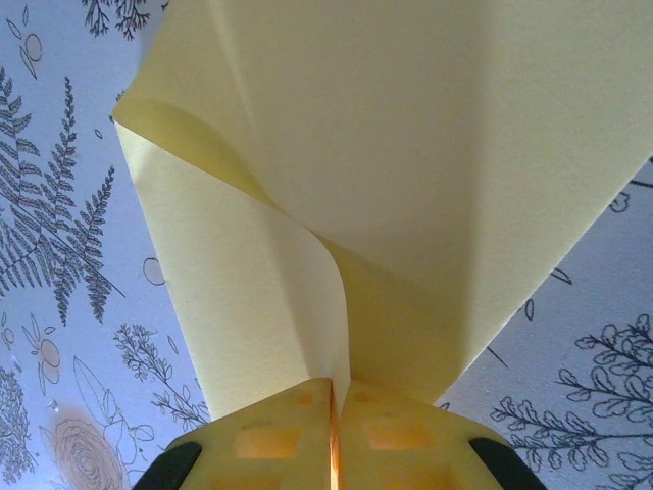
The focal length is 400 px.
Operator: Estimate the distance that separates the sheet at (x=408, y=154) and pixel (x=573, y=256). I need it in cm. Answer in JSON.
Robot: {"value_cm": 3.4}
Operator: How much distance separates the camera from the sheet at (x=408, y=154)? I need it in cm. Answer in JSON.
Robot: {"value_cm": 7.5}
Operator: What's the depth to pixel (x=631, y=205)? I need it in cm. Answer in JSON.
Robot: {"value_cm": 6.3}
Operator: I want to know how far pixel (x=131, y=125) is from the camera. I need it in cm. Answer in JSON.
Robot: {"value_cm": 10.3}
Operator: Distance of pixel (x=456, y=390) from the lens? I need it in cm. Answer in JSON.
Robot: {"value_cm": 8.1}
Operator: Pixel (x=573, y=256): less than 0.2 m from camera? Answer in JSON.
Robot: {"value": true}
